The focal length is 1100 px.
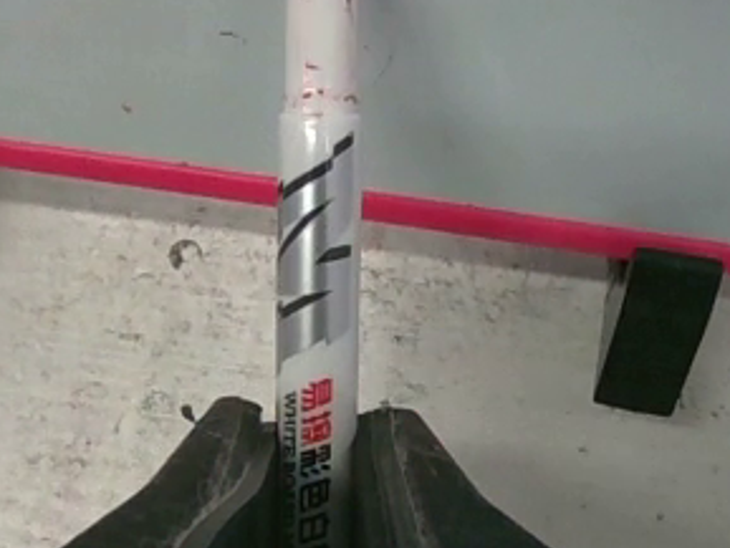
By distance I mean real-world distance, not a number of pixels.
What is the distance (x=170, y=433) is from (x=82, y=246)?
4.0 cm

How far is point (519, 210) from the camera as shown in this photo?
0.168 meters

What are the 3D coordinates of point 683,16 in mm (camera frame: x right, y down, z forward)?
(39, -32, 137)

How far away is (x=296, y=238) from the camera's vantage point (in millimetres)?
133

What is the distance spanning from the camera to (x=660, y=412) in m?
0.176

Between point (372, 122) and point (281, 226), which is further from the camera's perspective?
point (372, 122)

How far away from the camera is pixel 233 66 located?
15.6 cm

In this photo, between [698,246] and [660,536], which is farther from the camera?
[660,536]

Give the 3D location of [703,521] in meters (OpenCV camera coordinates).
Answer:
(0.059, 0.043, 0.191)

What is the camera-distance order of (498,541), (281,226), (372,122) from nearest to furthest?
(498,541) → (281,226) → (372,122)

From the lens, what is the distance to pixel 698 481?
192 millimetres

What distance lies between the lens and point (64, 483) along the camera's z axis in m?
0.207

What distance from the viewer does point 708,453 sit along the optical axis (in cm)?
19.2

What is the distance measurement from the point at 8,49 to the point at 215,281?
61mm

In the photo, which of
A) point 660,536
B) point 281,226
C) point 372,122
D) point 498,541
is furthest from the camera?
point 660,536

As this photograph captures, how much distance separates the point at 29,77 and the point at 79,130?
0.011 meters

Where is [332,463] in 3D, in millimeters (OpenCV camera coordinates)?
(-4, 23, 132)

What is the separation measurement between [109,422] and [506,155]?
0.095 metres

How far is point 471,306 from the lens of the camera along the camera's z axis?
0.199 metres

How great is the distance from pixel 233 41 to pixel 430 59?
0.028m

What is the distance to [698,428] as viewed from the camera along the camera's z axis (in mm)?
192

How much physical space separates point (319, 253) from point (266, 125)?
1.48 inches

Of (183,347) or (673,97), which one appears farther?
(183,347)
